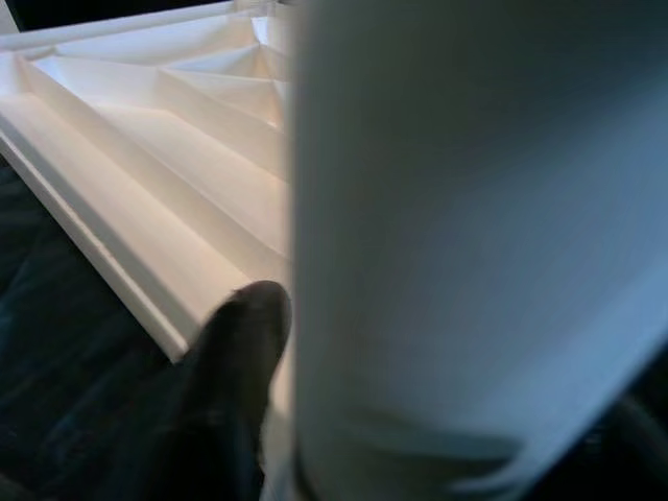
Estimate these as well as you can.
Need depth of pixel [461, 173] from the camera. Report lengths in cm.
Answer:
11.2 centimeters.
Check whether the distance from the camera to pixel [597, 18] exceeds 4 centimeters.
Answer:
Yep.
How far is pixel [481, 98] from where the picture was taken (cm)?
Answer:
9.8 centimeters.
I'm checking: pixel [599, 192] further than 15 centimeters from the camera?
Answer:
Nope.
